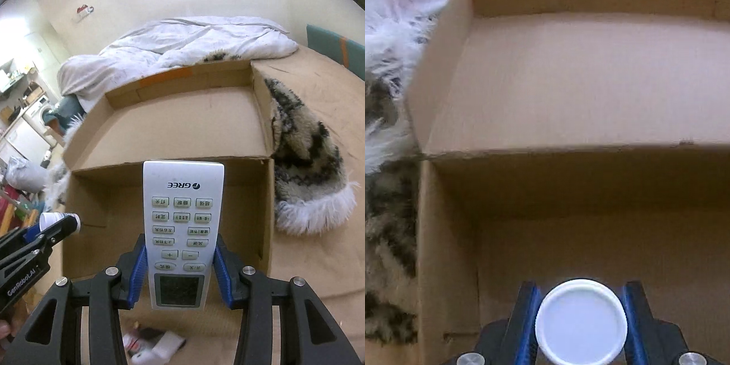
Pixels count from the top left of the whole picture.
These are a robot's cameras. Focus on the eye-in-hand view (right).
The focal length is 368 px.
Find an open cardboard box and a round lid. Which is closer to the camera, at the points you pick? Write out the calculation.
Open cardboard box: at (643, 150), depth ~ 16.9 cm
Round lid: at (580, 324), depth ~ 8.9 cm
Depths: 8.9 < 16.9
Answer: round lid
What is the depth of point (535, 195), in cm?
21.0
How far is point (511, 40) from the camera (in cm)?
23.7
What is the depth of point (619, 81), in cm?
20.3
